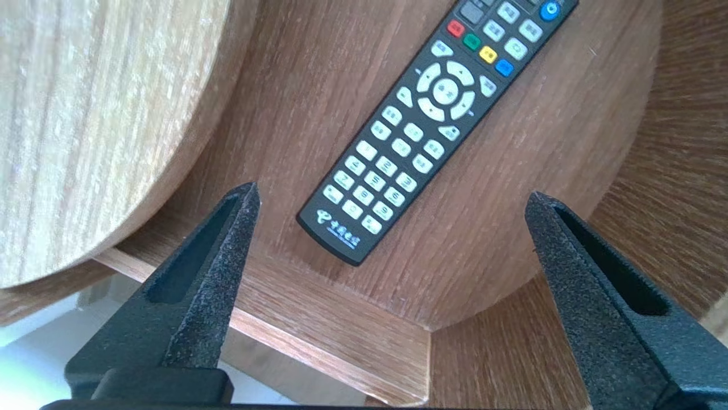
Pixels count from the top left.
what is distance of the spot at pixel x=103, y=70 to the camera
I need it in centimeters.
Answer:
15.2 centimeters.
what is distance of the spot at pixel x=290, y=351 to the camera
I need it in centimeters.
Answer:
20.1 centimeters.
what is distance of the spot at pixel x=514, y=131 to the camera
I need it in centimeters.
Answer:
22.0 centimeters.
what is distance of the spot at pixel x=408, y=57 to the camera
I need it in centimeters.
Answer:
21.9 centimeters.
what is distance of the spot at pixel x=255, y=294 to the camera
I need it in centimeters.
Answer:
21.8 centimeters.
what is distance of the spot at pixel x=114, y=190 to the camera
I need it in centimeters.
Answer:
16.1 centimeters.
